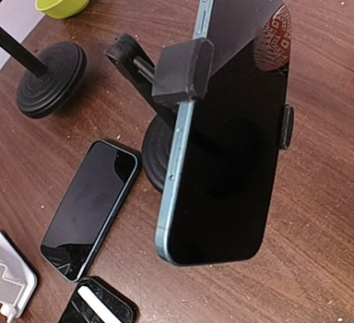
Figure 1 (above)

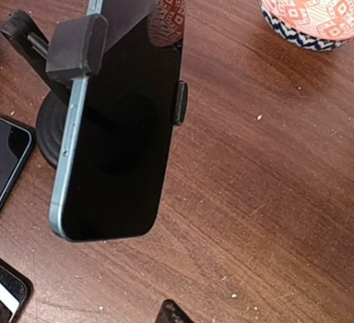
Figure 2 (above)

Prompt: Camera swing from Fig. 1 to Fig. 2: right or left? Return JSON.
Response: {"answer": "right"}

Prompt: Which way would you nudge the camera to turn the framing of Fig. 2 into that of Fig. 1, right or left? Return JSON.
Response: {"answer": "left"}

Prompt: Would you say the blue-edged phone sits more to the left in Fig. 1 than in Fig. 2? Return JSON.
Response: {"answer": "no"}

